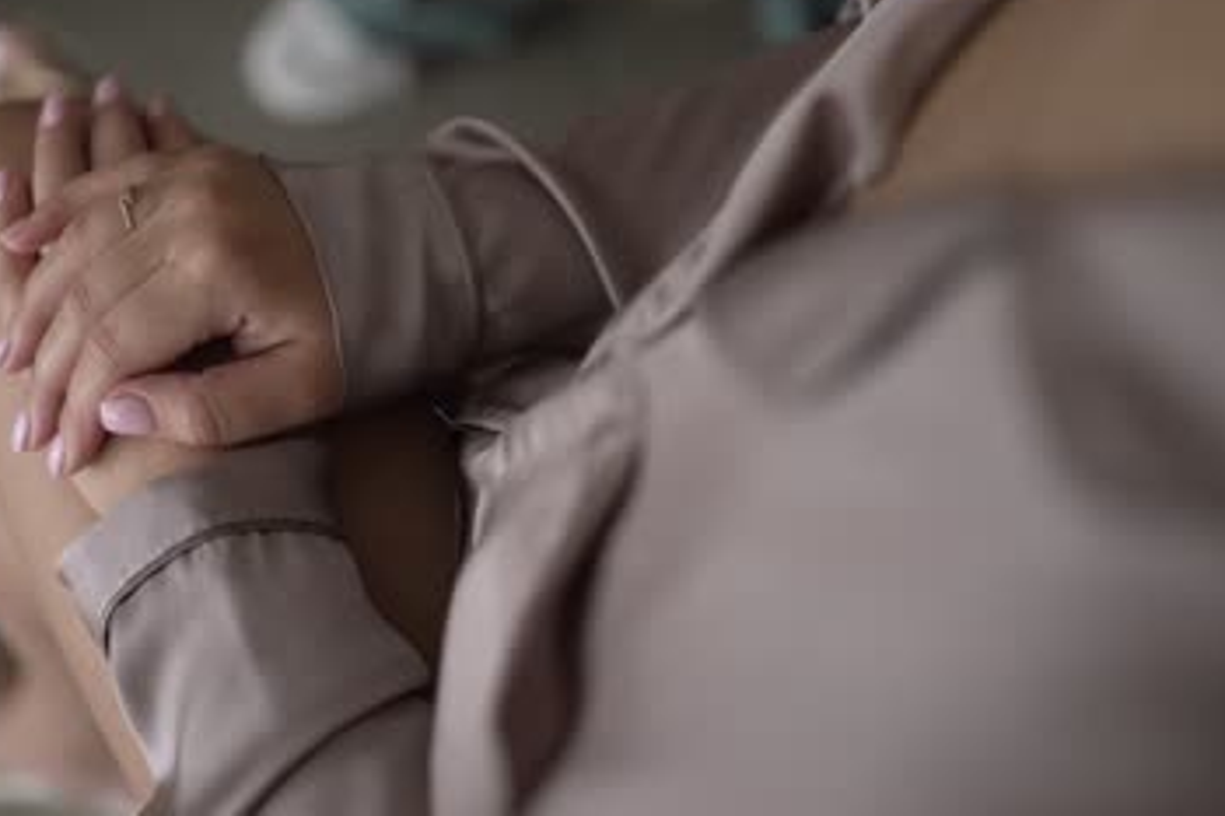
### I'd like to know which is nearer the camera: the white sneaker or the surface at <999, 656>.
the surface at <999, 656>

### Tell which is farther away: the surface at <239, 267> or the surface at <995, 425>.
the surface at <239, 267>

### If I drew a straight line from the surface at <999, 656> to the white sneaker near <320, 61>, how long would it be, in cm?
124.0 centimeters

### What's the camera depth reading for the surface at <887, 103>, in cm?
117.0 centimeters

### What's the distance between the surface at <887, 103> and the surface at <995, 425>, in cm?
20.4 centimeters

